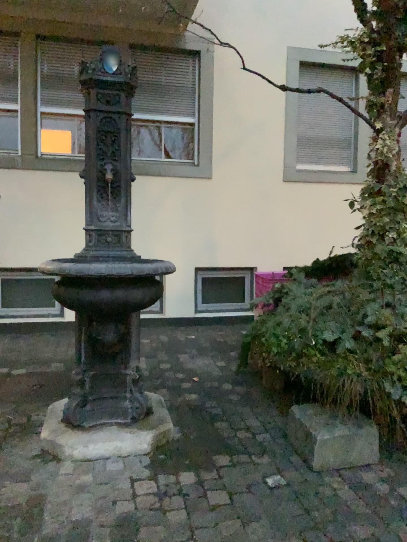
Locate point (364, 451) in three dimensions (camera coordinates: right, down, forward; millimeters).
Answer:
(834, 958, 2326)

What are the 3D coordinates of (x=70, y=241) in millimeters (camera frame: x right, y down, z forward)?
(-1420, -254, 4836)

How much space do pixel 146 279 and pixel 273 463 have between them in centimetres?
116

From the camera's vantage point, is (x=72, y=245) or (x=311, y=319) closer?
(x=311, y=319)

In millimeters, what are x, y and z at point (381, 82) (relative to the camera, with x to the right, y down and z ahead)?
(1196, -1221, 3020)

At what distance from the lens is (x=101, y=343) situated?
227 cm

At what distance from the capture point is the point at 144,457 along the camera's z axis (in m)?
2.33

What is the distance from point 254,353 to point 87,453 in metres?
1.38

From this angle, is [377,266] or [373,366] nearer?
[373,366]

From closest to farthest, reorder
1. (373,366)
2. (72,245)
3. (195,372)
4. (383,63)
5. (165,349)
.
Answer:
(373,366) → (383,63) → (195,372) → (165,349) → (72,245)

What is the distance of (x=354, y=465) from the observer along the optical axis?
2.30 meters

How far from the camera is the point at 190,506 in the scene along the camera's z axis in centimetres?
197

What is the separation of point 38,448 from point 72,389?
1.11 ft

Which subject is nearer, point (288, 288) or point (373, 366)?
point (373, 366)

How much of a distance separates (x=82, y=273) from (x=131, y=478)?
1.01m

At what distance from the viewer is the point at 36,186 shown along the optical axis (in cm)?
476

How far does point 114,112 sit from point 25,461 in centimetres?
190

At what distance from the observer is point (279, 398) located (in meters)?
3.12

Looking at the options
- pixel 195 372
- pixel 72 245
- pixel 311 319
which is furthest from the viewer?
pixel 72 245

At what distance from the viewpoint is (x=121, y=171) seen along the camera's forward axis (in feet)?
8.21

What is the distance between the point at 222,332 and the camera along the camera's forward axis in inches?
193

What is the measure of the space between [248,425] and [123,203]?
4.99 feet

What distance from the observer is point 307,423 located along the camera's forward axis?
93.5 inches
